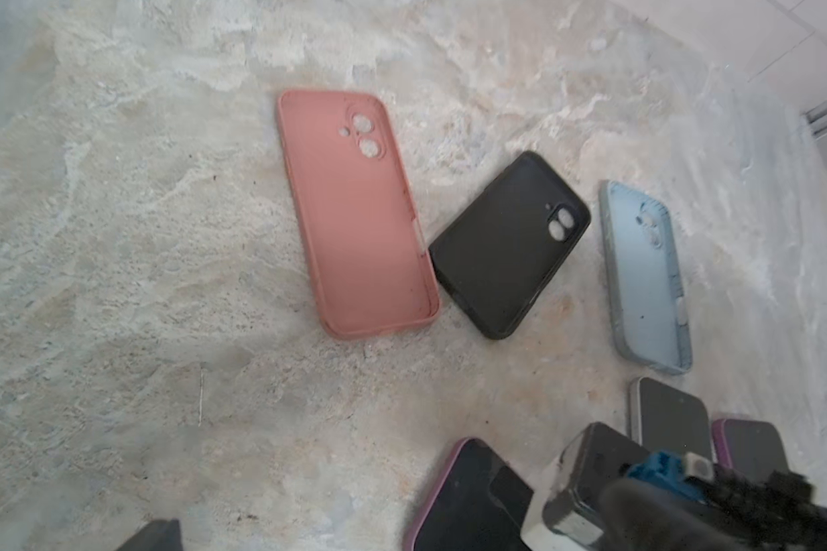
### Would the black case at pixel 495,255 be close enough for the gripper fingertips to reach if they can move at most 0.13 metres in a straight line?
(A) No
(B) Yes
(A)

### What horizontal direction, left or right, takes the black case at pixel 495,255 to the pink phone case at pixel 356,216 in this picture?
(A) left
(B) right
(A)

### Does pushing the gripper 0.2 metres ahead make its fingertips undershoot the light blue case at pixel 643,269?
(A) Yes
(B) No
(A)

